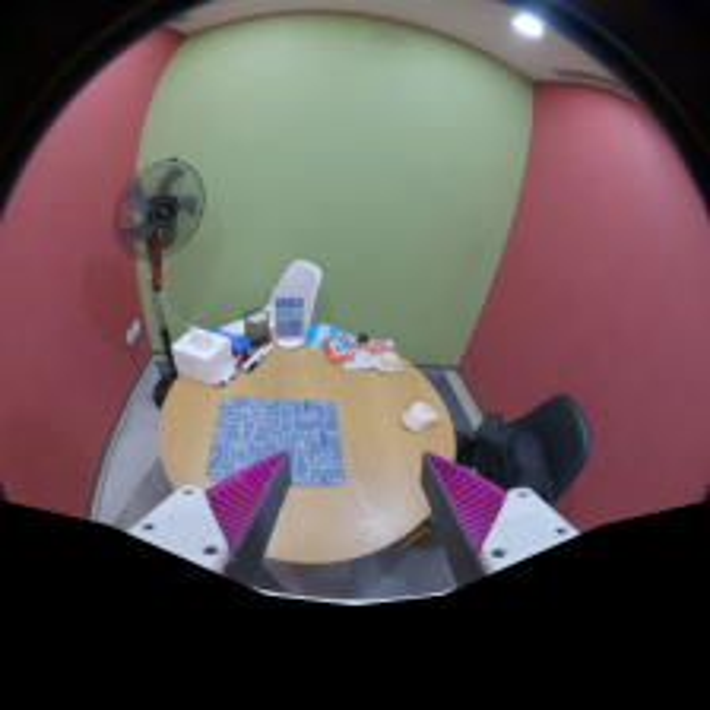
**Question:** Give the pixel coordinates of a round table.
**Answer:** [381, 477]

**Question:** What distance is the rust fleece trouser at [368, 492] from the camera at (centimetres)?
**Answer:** I can't spot any rust fleece trouser.

